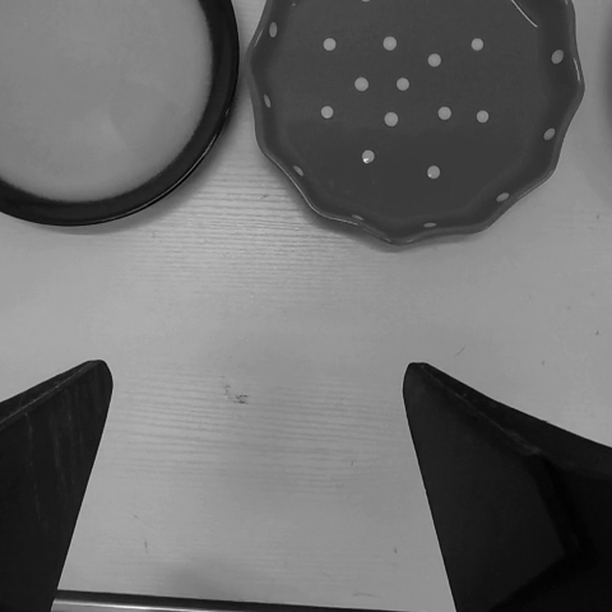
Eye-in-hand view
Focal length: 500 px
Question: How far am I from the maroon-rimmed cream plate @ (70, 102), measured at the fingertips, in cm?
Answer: That's about 24.4 centimeters.

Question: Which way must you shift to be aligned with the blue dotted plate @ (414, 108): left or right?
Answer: Confirmed: right.

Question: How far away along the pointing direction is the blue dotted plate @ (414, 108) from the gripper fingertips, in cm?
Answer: About 20.8 centimeters, forward only.

